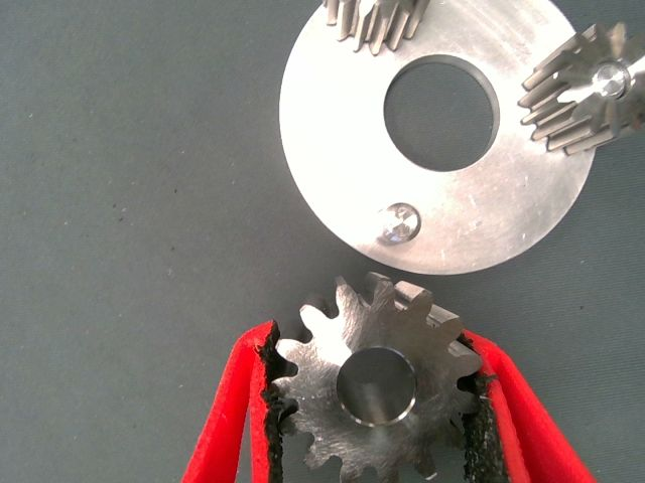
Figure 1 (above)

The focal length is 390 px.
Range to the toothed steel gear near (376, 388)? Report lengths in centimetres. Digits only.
7.6
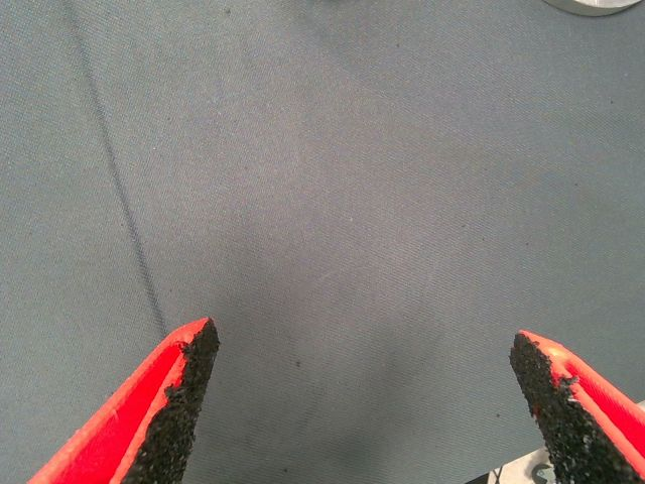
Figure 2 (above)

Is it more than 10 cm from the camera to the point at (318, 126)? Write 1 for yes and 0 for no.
1
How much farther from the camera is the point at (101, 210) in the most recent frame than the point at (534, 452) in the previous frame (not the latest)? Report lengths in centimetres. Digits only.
8.0
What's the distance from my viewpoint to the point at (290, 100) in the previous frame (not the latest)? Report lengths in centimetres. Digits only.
16.2
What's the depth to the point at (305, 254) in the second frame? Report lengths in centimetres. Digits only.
16.8
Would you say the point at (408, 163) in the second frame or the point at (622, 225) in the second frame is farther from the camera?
point at (622, 225) in the second frame
